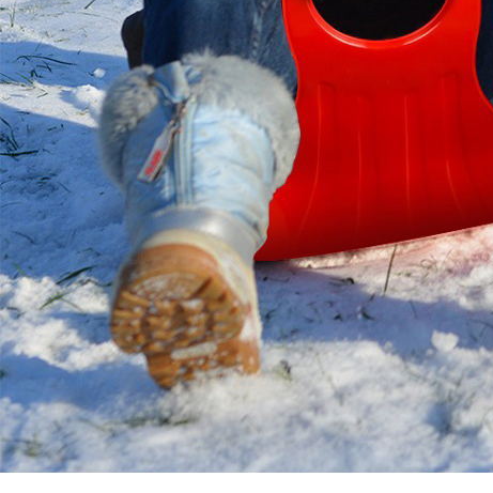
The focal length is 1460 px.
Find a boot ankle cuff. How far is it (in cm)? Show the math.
Location: (208, 92)
Opposite edges: (103, 109), (293, 105)
Size in the image = sqrt((293 - 103)**2 + (109 - 105)**2) = 190 px
True size ~ 14.6 cm
Distance = focal length * true size / size in the image = 1460 * 14.6 / 190 = 112.2 cm
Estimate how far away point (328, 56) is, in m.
1.298
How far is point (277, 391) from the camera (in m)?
1.133
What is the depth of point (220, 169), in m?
1.079
